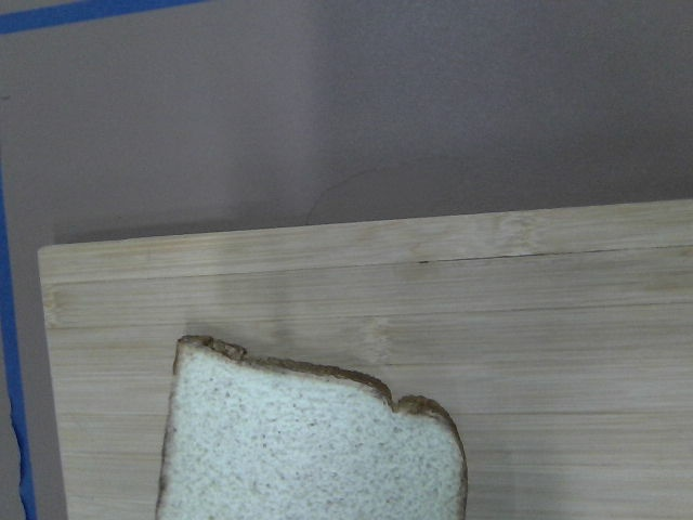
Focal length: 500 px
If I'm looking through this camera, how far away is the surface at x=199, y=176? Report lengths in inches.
It's roughly 9.9 inches from the lens.
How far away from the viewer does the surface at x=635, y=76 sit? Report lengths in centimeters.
It's about 21.2 centimeters away.
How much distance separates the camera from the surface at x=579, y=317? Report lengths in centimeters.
It's roughly 20.8 centimeters from the lens.
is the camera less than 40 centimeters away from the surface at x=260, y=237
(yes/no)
Yes
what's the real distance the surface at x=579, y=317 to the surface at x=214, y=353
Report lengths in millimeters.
157 millimeters or so.
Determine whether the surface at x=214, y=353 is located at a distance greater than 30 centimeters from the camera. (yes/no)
No
